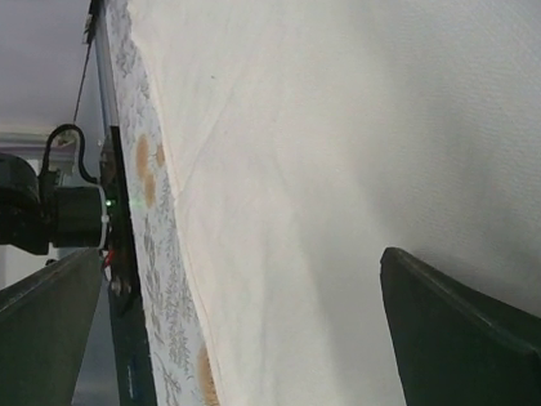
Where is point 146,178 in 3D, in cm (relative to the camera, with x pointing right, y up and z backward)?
(-10.6, 2.1, -42.6)

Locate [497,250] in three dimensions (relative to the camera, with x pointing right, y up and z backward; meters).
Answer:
(0.059, -0.012, -0.134)

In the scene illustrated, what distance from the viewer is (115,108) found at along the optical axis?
0.546 metres

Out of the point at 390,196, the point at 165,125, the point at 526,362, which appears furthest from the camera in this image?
the point at 165,125

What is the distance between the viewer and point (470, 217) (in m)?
0.141

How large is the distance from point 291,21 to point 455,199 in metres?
0.119

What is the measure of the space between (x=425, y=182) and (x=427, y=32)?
0.046 m

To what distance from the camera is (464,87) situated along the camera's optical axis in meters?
0.143

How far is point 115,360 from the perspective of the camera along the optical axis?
0.515 m

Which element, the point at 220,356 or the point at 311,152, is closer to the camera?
the point at 311,152

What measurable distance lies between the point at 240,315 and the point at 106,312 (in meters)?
0.350

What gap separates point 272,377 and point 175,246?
0.148m

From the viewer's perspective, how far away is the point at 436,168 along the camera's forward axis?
0.498 feet

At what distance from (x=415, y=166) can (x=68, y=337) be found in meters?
0.110

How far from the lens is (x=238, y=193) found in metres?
0.265

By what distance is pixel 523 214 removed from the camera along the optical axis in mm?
127

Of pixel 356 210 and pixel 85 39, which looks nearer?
pixel 356 210

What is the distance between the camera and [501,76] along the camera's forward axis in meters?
0.133

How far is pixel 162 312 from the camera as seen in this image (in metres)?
0.378

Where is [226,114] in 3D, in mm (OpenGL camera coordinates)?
(-25, 50, -283)

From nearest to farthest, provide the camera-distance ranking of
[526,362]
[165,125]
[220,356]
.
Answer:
[526,362]
[220,356]
[165,125]

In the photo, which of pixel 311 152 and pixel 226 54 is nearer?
pixel 311 152

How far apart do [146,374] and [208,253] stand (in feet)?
0.582
